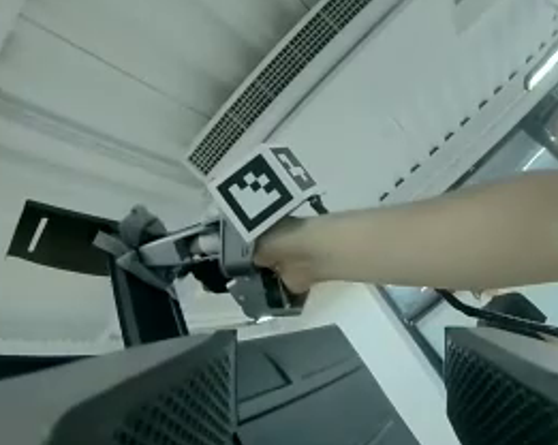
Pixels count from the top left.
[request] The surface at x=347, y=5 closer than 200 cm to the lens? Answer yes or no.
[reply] yes
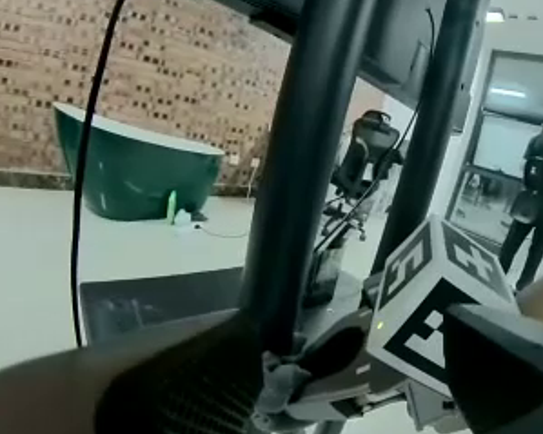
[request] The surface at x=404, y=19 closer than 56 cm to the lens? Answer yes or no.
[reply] yes
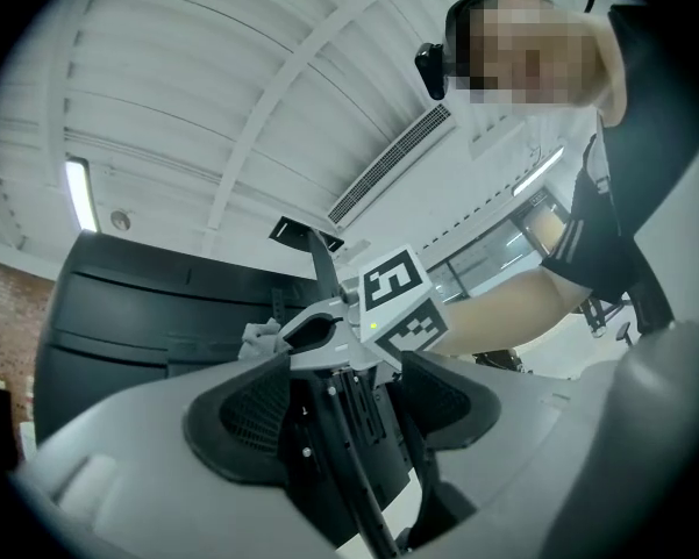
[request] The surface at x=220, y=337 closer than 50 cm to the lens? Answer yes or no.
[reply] yes
